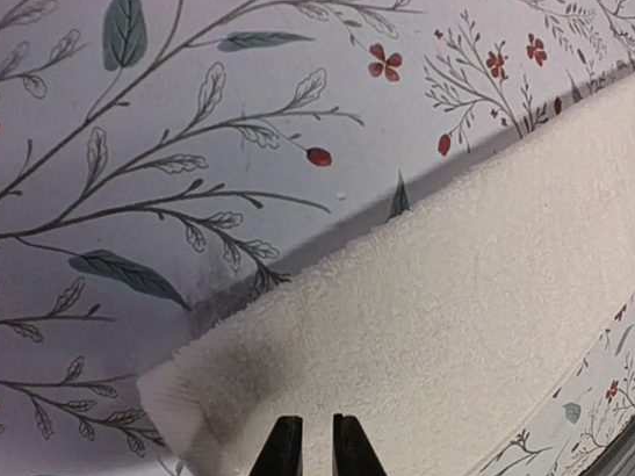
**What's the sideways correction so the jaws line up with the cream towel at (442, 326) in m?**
0.044 m right.

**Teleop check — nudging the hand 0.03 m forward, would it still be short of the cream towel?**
Yes.

